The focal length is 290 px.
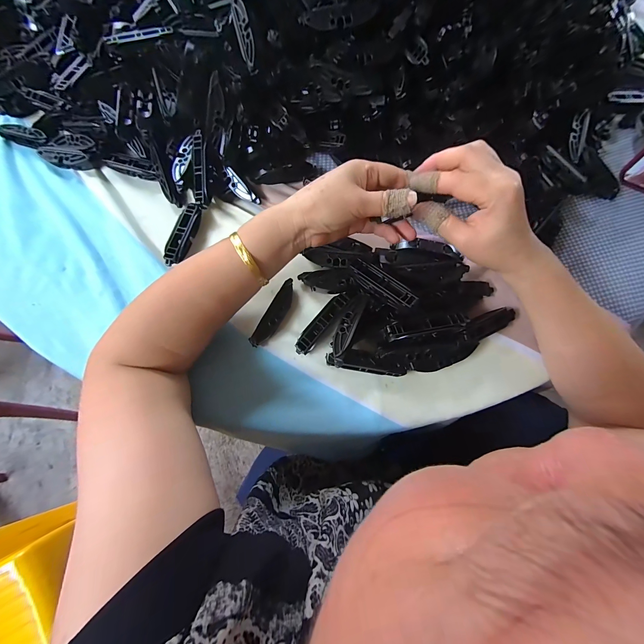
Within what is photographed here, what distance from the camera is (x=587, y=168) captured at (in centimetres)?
34.7

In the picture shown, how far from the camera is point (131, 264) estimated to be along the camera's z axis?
1.113 feet

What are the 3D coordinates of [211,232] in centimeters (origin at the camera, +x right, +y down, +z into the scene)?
(-13.4, -10.9, 35.3)

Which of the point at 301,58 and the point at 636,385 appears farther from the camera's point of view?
the point at 301,58

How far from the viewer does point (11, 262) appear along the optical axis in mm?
347

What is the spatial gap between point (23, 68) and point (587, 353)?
73.6cm

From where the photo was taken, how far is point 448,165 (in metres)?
0.247

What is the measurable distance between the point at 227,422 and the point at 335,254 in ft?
0.678

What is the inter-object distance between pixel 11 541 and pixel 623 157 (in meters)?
1.503

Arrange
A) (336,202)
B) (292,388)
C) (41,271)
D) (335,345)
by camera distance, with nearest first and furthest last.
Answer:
(336,202)
(335,345)
(292,388)
(41,271)

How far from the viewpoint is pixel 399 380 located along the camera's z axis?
0.999 ft

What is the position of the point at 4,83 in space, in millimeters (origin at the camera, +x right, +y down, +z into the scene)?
(-416, -312, 380)

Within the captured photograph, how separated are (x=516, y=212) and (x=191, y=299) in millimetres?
276

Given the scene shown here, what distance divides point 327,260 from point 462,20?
289mm

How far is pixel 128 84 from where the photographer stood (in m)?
0.357

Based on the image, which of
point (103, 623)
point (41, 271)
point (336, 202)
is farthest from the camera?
point (41, 271)

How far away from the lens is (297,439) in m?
0.316

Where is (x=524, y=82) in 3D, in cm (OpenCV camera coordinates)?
(22.8, -27.1, 32.8)

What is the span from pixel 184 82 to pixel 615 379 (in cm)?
53.6

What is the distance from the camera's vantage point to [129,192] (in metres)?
0.370

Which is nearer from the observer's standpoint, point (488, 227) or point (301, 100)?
point (488, 227)

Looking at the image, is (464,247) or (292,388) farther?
(292,388)

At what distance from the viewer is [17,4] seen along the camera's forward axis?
41.1cm
